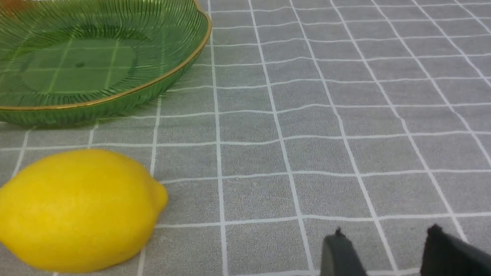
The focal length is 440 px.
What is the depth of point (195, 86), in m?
0.39
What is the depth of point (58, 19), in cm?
46.7
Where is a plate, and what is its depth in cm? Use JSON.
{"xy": [66, 50], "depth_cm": 43.8}
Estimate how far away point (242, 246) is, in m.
0.26
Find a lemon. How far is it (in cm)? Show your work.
Location: (78, 208)
Opposite edges: (79, 150), (79, 272)
Size in the image = 272 - 150 = 122 px
Actual size ≈ 6.4 cm
Depth = focal length · actual size / size in the image = 440 · 6.4 / 122 = 23.1 cm
